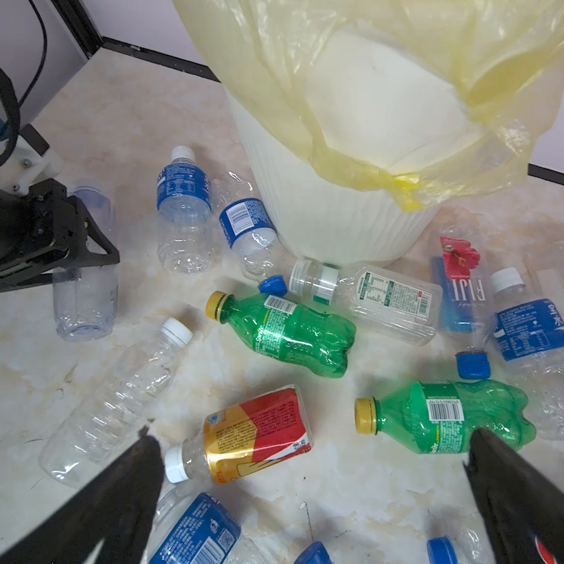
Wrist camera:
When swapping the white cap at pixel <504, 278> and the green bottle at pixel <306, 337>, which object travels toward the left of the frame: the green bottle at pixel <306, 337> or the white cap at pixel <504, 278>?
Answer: The white cap.
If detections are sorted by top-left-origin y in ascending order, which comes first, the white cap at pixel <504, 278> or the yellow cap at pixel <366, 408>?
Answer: The white cap.
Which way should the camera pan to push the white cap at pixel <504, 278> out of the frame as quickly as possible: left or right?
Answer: Left.
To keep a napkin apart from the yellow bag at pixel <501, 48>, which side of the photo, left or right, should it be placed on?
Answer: Left.
